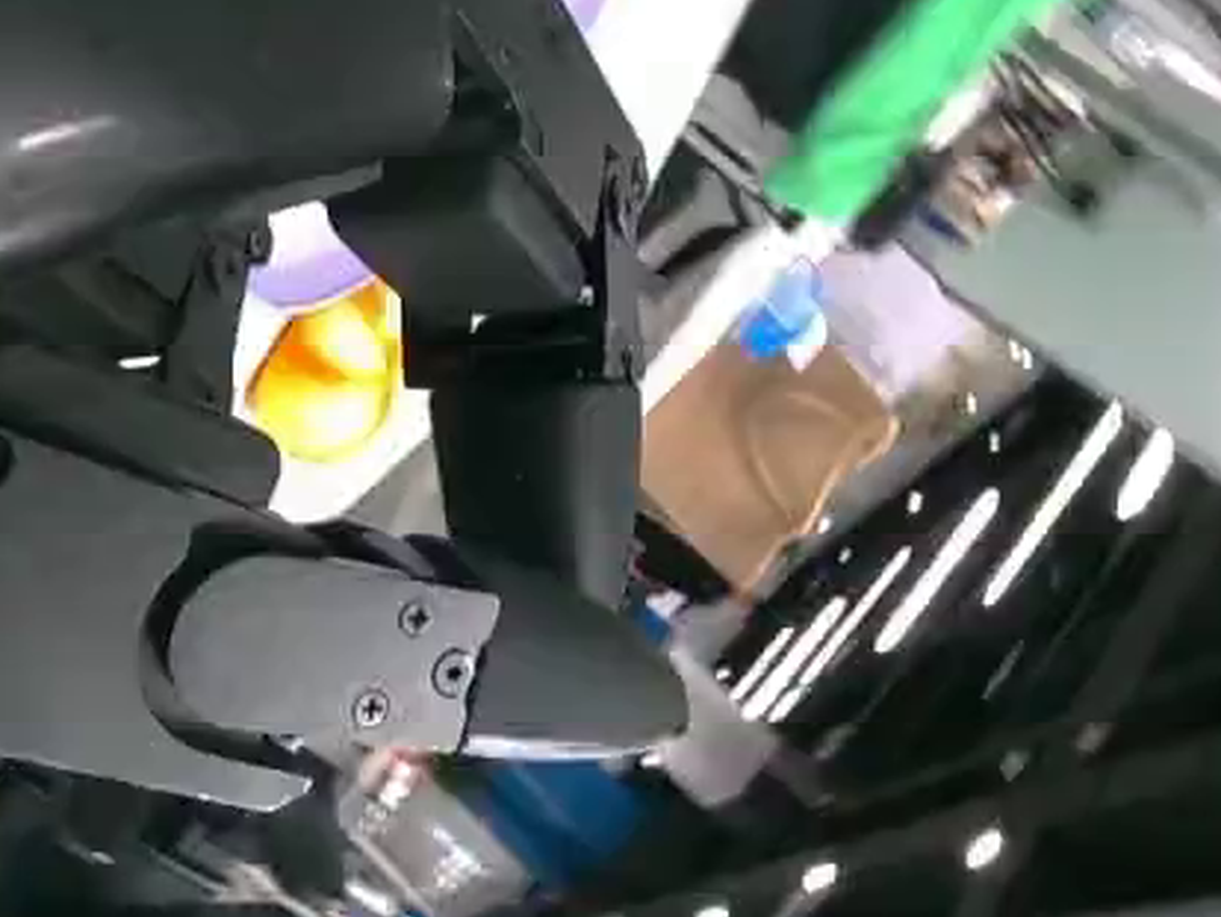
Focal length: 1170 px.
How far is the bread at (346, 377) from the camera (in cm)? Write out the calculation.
Real size: about 6.2 cm
Edges: (279, 335), (394, 407)
Apparent size = sqrt((394 - 279)^2 + (407 - 335)^2) = 136 px
Depth = focal length * real size / apparent size = 1170 * 6.2 / 136 = 53.3 cm
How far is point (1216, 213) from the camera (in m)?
1.303
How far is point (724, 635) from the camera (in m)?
5.743
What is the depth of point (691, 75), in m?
0.699
